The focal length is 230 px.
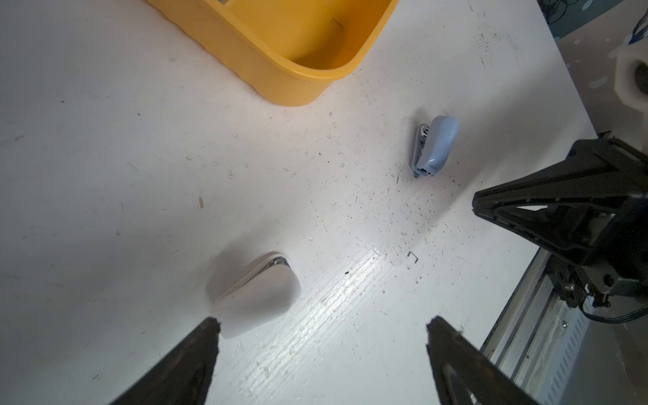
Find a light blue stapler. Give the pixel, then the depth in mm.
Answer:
(434, 145), 232 mm

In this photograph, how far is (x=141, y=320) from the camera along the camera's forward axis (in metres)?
0.148

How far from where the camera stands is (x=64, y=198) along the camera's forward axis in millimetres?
141

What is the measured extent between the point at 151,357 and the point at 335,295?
5.30 inches

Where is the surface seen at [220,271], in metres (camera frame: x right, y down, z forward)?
(-0.075, 0.051, 0.169)

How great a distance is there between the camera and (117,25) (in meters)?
0.164

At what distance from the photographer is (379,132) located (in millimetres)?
244

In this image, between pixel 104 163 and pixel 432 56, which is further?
pixel 432 56

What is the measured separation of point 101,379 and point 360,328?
181 mm

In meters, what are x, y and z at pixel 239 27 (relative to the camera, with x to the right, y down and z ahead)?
(-0.048, -0.090, 0.130)

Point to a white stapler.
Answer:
[256,294]

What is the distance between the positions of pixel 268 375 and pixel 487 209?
0.690 feet

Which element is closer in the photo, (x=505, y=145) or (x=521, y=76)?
(x=505, y=145)

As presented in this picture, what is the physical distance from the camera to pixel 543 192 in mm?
163

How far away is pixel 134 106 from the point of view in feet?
0.531

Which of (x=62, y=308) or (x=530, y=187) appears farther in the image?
(x=530, y=187)

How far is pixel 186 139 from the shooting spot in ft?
0.564

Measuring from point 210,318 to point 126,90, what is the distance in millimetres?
165

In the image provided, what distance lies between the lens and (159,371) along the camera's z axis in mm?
66
